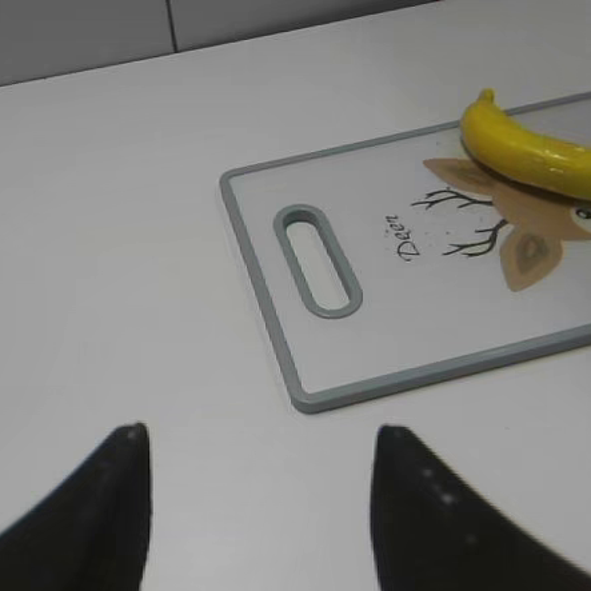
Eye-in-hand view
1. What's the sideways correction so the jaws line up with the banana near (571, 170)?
21.6 centimetres to the right, more or less.
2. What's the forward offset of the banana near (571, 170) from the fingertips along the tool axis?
35.1 centimetres along the approach axis.
